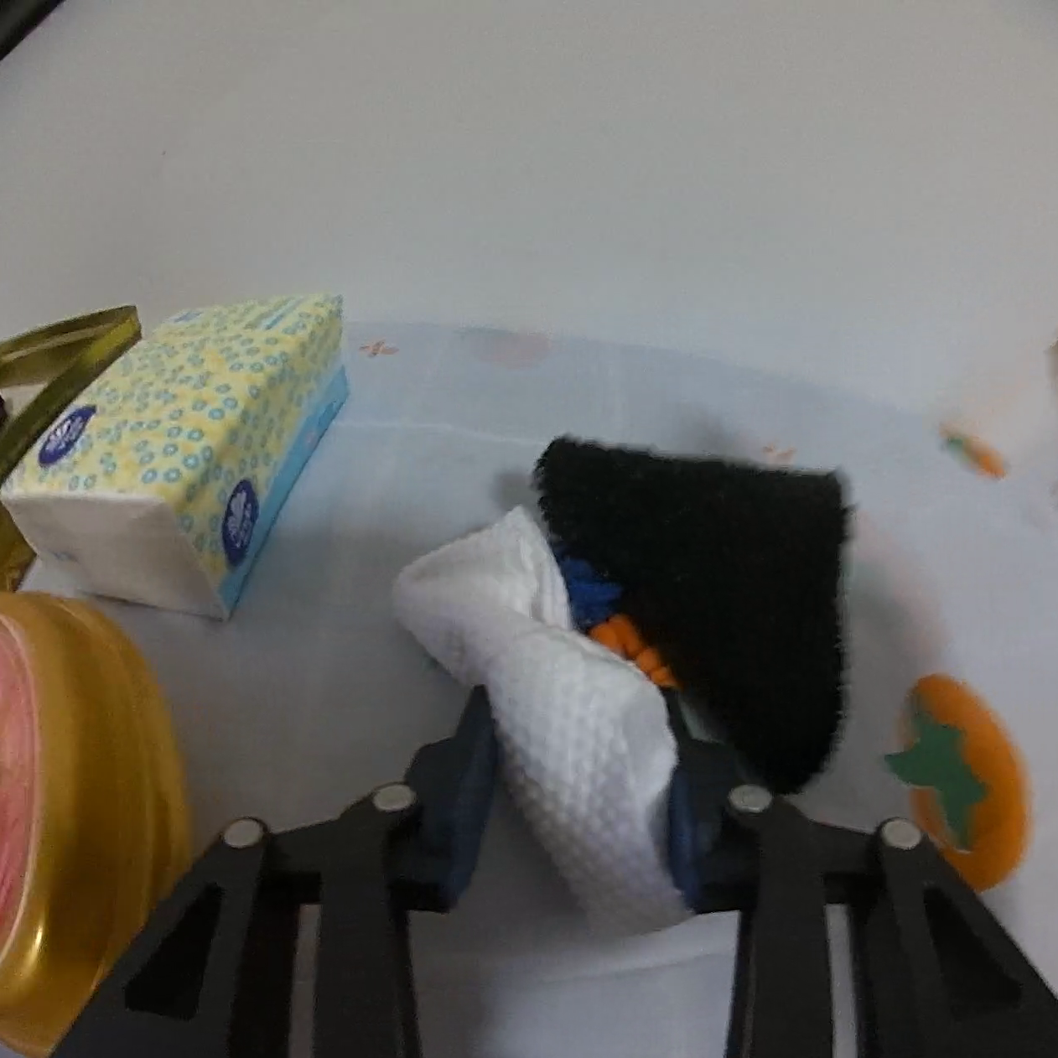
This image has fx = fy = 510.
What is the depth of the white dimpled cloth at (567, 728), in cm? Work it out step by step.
Actual size ≈ 3.5 cm
Opposite edges: (503, 769), (648, 678)
Size in the image = √((648 - 503)² + (769 - 678)²) = 171 px
Distance = focal length · actual size / size in the image = 510 · 3.5 / 171 = 10.4 cm
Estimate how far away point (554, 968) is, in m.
0.083
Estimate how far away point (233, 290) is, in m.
0.224
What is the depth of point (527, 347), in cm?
25.3
